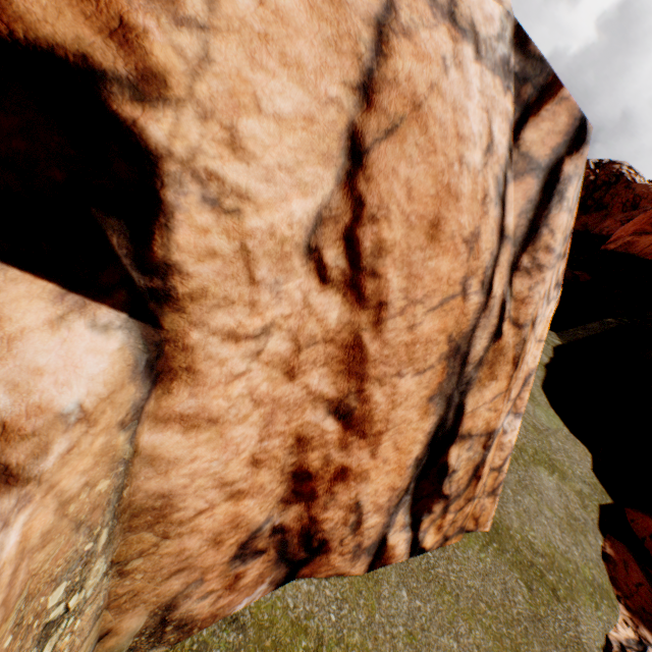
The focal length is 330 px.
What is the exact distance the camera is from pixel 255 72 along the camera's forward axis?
2.04 m

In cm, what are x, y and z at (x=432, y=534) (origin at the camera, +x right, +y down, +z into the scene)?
(193, 378, 591)

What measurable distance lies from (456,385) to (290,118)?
158 inches

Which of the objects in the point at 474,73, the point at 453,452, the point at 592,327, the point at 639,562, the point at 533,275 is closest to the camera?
the point at 474,73

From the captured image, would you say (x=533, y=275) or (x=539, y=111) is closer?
(x=539, y=111)

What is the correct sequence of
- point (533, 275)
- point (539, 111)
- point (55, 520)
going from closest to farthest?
point (55, 520) → point (539, 111) → point (533, 275)

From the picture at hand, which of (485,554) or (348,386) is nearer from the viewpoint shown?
(348,386)

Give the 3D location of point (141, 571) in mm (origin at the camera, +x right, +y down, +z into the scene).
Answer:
(-1649, 2186, 2908)

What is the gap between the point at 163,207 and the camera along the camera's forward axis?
1.95 metres

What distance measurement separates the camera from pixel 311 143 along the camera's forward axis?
2.42m

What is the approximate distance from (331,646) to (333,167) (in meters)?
5.81

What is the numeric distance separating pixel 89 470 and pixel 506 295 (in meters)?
5.14

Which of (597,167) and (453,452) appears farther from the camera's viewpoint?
(597,167)

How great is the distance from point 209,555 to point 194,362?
7.61 feet

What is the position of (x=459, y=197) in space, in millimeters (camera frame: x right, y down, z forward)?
(1470, -1414, 3578)

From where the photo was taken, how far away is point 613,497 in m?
9.96

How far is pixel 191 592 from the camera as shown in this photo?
3.42 m

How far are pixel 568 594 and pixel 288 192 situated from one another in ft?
31.3

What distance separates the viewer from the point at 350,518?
4531mm

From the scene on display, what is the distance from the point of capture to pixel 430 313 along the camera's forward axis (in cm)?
394

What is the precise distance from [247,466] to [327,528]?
1.96 m

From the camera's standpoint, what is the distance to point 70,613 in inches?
84.8

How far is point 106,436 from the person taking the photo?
1909 millimetres
